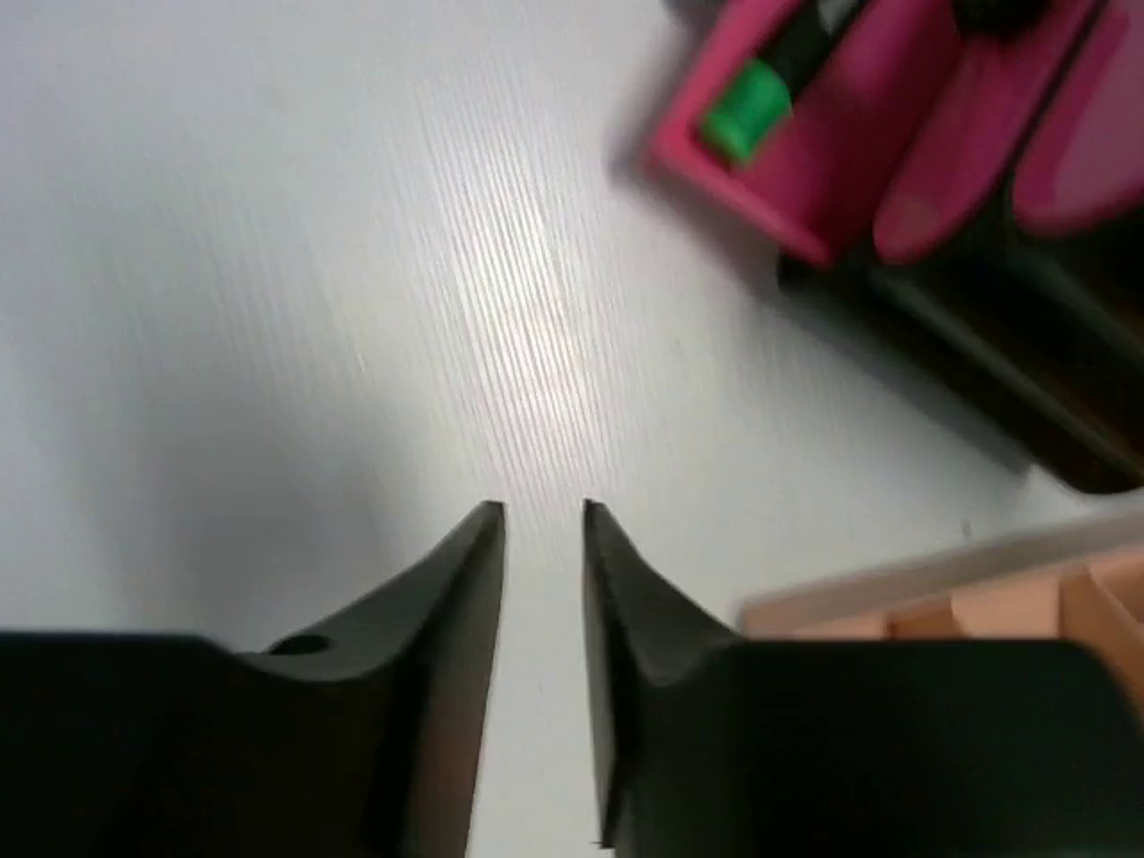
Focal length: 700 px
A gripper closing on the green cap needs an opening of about 23 millimetres.
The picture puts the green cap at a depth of 277 millimetres.
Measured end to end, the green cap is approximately 37 millimetres.
